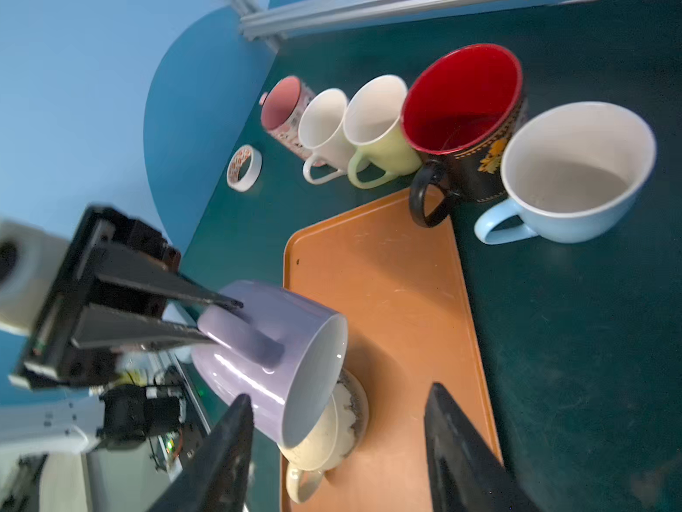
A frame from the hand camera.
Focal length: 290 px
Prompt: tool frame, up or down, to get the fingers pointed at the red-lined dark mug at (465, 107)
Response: up

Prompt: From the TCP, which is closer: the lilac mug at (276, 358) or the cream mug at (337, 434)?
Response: the lilac mug

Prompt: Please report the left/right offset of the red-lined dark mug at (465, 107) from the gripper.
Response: right by 0.159 metres

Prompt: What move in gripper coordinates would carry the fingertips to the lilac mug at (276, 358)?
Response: left by 0.024 metres, down by 0.037 metres and forward by 0.052 metres

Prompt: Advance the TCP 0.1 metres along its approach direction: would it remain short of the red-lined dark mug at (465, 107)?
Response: yes

